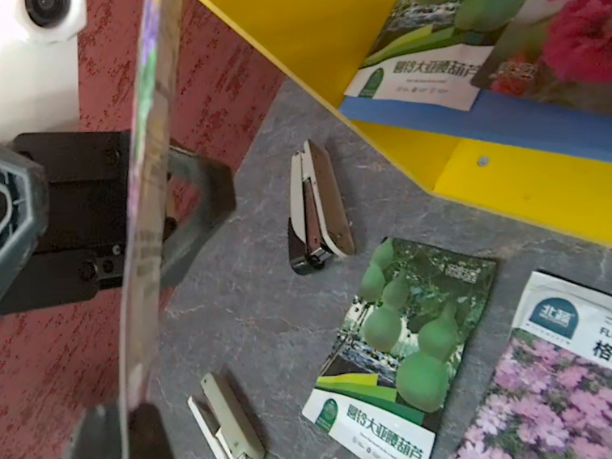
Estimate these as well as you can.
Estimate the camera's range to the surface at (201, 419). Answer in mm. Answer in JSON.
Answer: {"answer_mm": 597}
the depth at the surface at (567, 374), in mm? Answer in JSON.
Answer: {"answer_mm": 450}
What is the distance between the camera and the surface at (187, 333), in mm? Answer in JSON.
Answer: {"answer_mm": 723}
